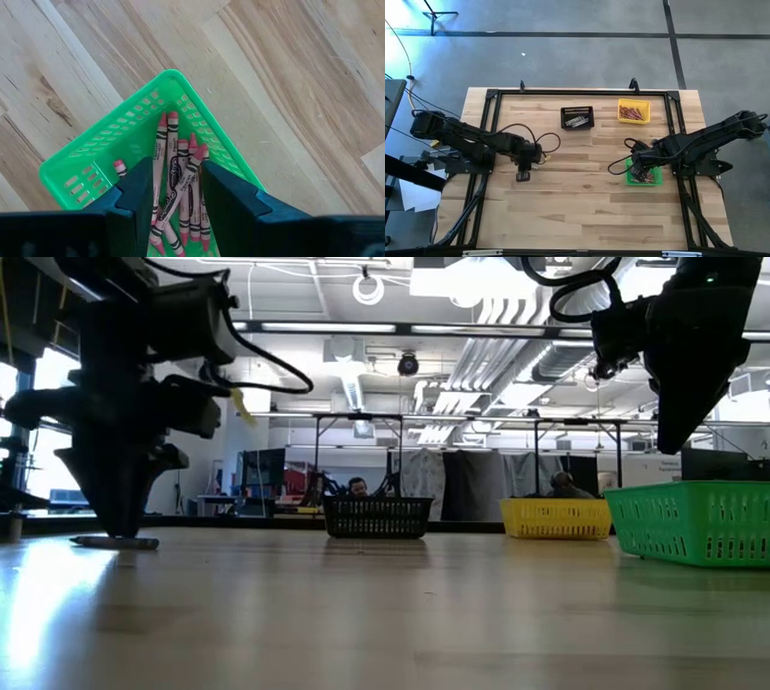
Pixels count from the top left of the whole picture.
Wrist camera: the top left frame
L/R offset to the green bin at (108, 168) from the tips? Use mm. 58 mm left.
